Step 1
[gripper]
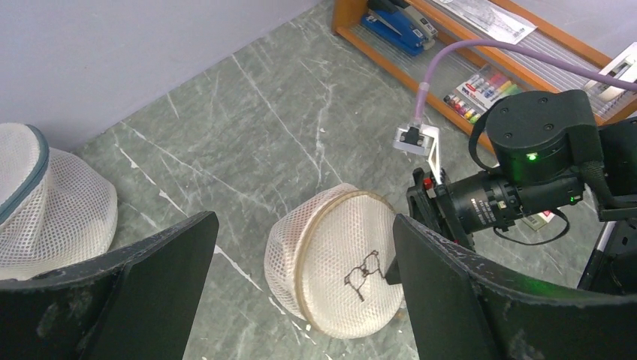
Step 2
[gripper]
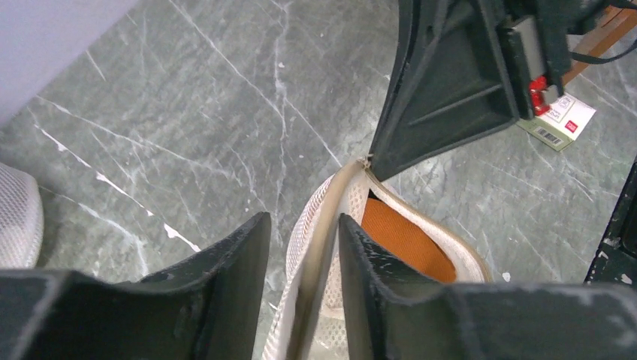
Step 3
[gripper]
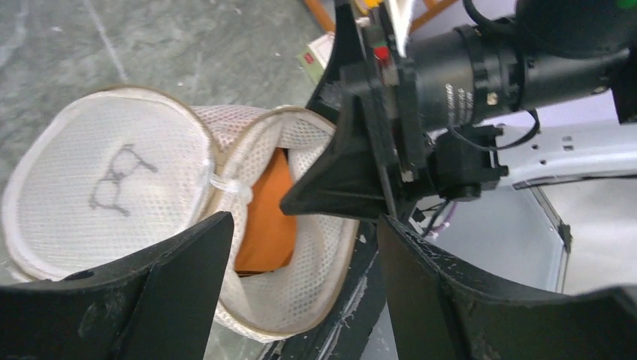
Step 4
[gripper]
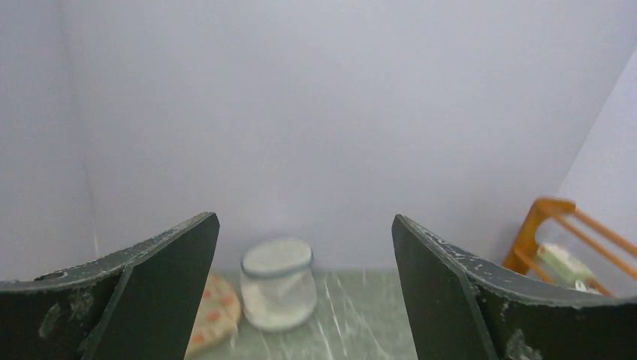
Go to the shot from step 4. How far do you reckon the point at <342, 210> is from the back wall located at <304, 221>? 3.9 inches
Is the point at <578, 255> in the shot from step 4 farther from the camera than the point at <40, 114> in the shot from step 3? yes
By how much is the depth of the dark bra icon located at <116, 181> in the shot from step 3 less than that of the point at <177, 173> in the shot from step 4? 18.4 inches
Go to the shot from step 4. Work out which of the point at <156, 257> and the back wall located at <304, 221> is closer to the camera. the point at <156, 257>
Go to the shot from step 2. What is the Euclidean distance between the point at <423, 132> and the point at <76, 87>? 19.2 inches
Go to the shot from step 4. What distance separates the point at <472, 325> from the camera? 2.9 inches
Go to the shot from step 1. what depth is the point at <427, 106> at 24.3 inches
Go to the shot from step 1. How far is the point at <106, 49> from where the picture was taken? 18.1 inches
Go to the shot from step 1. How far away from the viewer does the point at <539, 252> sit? 19.2 inches
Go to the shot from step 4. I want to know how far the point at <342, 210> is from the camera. 32.1 inches
